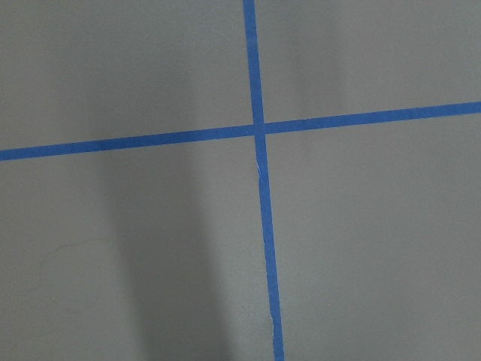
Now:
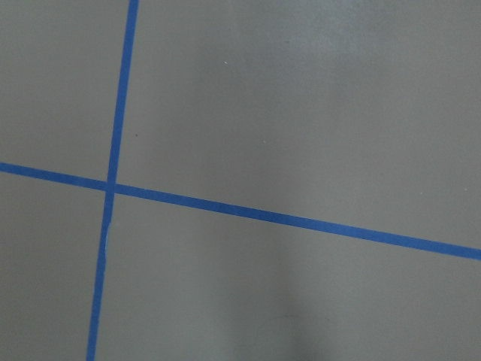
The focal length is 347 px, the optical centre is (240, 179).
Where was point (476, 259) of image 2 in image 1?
[217, 140]
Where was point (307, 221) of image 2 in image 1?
[52, 149]
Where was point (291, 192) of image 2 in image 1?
[28, 124]
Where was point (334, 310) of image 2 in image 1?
[107, 229]
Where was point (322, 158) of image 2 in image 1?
[45, 81]
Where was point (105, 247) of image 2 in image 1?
out of view
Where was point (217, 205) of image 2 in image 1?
out of view
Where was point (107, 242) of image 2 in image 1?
out of view
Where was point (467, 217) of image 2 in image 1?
[196, 101]
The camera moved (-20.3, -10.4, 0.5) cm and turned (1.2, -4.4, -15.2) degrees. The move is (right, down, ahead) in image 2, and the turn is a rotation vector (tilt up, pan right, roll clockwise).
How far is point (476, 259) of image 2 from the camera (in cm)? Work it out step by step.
Match in image 1: (217, 140)
Lens distortion: small
With the camera's turn undone = (217, 140) rotated by (-1.2, 4.4, 15.2) degrees = (253, 146)
Disparity in x = 253 − 476 = -223 px
Pixels from centre = 253 − 240 = 13 px
Depth = (focal length × move right − pixels from centre × move ahead) ÷ disparity = (347 × (-20.3) − 13 × 0.5) ÷ (-223) = (-7044.1 − 6.5) ÷ (-223) = -7050.6 ÷ (-223) = 31.6 cm
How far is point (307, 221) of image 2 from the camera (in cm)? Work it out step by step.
Match in image 1: (52, 149)
Lens distortion: small
With the camera's turn undone = (52, 149) rotated by (-1.2, 4.4, 15.2) degrees = (98, 114)
Disparity in x = 98 − 307 = -209 px
Pixels from centre = 98 − 240 = -142 px
Depth = (focal length × move right − pixels from centre × move ahead) ÷ disparity = (347 × (-20.3) − (-142) × 0.5) ÷ (-209) = (-7044.1 − (-71)) ÷ (-209) = -6973.1 ÷ (-209) = 33.4 cm
